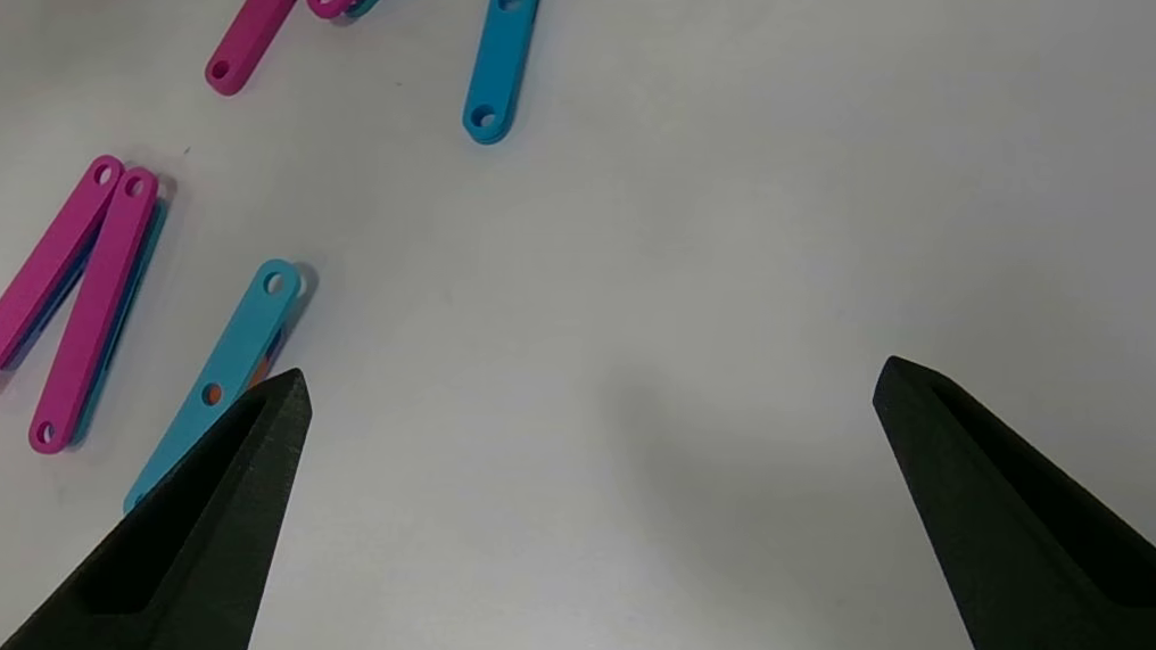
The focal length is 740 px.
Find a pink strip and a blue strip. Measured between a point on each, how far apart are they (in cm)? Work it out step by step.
Pink strip: pixel (128, 216), depth ≈ 31.6 cm
Blue strip: pixel (249, 338), depth ≈ 28.8 cm
Offset across the image ≈ 8.4 cm
Depth offset = 31.6 − 28.8 = 2.8 cm
Distance = √(offset across the image² + depth offset²) = √(8.4² + 2.8²) = 8.9 cm
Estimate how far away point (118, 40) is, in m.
0.356
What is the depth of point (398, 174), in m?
0.298
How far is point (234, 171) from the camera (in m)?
0.321
